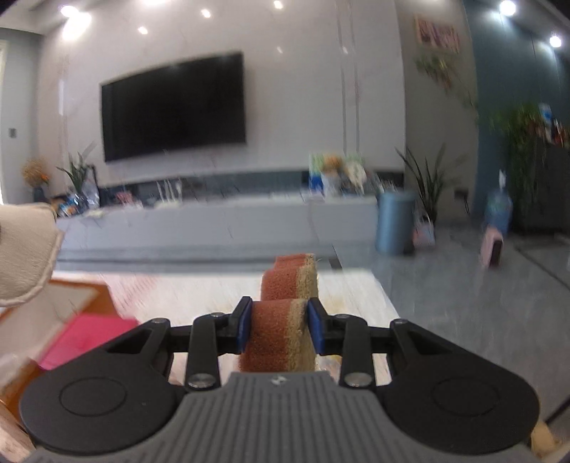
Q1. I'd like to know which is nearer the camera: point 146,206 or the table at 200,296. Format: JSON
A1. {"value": "table at 200,296"}

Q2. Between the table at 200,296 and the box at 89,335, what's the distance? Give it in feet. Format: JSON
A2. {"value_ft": 1.0}

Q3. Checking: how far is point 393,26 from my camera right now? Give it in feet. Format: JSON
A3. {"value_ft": 4.4}

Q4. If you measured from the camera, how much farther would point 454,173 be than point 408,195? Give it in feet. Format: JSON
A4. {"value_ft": 1.2}

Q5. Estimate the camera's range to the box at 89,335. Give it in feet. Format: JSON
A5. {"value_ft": 0.8}

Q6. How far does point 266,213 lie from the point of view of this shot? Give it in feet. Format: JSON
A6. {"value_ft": 5.5}

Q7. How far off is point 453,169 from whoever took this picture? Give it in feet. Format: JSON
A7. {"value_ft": 5.8}

